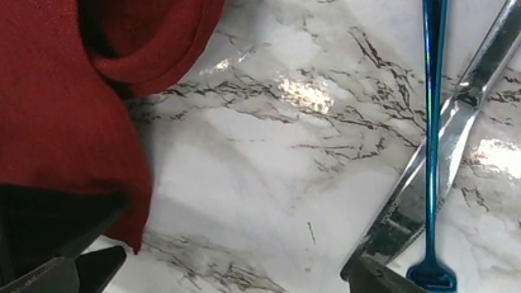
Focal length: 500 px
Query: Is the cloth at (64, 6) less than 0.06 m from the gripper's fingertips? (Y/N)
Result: N
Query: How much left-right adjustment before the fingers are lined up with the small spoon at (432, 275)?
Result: Right by 10.6 cm
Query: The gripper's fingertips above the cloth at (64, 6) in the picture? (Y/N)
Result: N
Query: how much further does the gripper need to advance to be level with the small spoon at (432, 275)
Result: Around 4.8 cm
